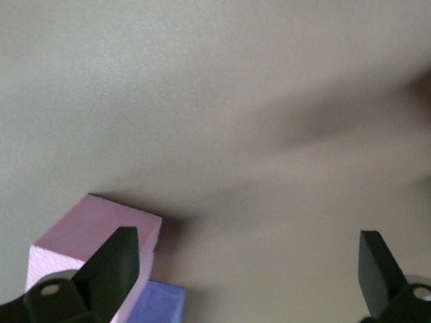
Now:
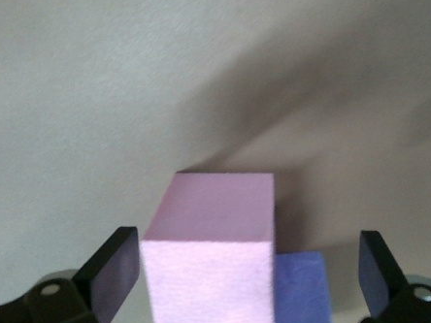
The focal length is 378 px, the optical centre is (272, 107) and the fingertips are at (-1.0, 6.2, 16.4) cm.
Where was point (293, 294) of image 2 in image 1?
[144, 317]
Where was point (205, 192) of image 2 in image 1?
[101, 217]
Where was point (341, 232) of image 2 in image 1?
[204, 279]
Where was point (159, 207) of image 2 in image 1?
[60, 219]
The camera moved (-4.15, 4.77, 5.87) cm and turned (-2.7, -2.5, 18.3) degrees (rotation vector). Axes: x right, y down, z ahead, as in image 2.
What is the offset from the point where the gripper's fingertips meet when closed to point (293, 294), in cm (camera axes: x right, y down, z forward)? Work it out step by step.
Match in image 1: (144, 317)
Lens distortion: small
Corrected for the turn = (144, 317) rotated by (2.7, 2.5, -18.3) degrees = (232, 318)
Disparity in x = 232 - 293 = -61 px
Pixels from centre = 232 - 272 = -40 px
Depth = (focal length · move right - pixels from centre · move ahead) / disparity = (378 · (-4.15) - (-40) · 5.87) / (-61) = (-1568.7 - (-234.8)) / (-61) = -1333.9 / (-61) = 21.9 cm
Right of the camera = (x - centre x) · depth / focal length = (293 - 272) · 21.9 / 378 = 1.2 cm
Down from the camera = (y - centre y) · depth / focal length = (294 - 107) · 21.9 / 378 = 10.8 cm
Offset = (right, down, depth) - fingertips = (1.2, 10.8, 21.9) - (-1.0, 6.2, 16.4) = (2.2, 4.6, 5.5) cm
If I closed now, would that point be between the fingertips? no
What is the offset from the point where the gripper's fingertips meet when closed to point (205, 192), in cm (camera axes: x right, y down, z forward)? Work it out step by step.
Match in image 1: (101, 217)
Lens distortion: small
Corrected for the turn = (101, 217) rotated by (2.7, 2.5, -18.3) degrees = (161, 240)
Disparity in y = 240 - 192 = 48 px
Pixels from centre = 240 - 107 = 133 px
Depth = (focal length · move down - pixels from centre · move ahead) / disparity = (378 · 4.77 - 133 · 5.87) / 48 = (1803.06 - 780.71) / 48 = 1022.35 / 48 = 21.3 cm
Right of the camera = (x - centre x) · depth / focal length = (205 - 272) · 21.3 / 378 = -3.8 cm
Down from the camera = (y - centre y) · depth / focal length = (192 - 107) · 21.3 / 378 = 4.8 cm
Offset = (right, down, depth) - fingertips = (-3.8, 4.8, 21.3) - (-1.0, 6.2, 16.4) = (-2.8, -1.4, 4.9) cm
If I closed now, would that point be between the fingertips? no
